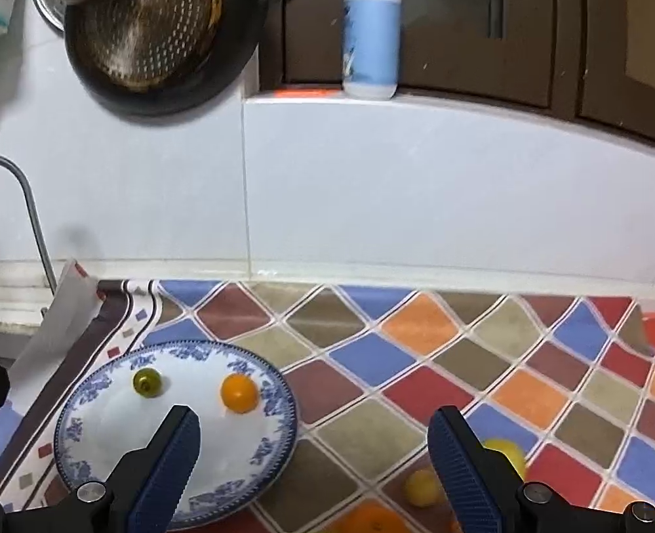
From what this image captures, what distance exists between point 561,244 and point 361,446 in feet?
1.162

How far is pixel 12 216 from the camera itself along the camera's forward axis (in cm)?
44.9

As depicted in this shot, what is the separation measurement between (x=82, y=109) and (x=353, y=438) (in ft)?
1.510

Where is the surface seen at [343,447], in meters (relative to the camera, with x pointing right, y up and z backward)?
(0.014, -0.147, -0.305)

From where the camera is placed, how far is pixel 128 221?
455mm

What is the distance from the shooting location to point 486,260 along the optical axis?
0.467m

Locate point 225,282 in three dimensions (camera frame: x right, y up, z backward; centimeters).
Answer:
(-11.8, -1.8, -45.8)

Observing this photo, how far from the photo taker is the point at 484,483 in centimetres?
7.4

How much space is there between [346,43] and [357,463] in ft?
1.323

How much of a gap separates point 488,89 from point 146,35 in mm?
390

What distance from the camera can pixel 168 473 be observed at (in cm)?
8.2

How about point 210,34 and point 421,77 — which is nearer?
point 210,34

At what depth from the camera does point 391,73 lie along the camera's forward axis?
39.1 cm

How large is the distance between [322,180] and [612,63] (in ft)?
1.442

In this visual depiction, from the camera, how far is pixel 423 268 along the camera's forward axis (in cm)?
47.4

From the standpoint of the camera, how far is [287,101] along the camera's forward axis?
0.394 metres

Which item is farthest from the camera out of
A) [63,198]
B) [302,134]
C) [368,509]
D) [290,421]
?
[63,198]

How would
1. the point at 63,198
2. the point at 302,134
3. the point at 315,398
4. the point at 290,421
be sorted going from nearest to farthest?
the point at 290,421, the point at 315,398, the point at 302,134, the point at 63,198

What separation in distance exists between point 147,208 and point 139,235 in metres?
0.039

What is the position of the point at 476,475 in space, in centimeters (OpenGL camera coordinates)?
(3.4, -4.6, -7.7)

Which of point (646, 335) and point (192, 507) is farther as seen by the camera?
point (646, 335)

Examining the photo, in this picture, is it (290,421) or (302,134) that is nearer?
(290,421)

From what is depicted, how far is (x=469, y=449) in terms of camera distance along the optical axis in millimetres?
87
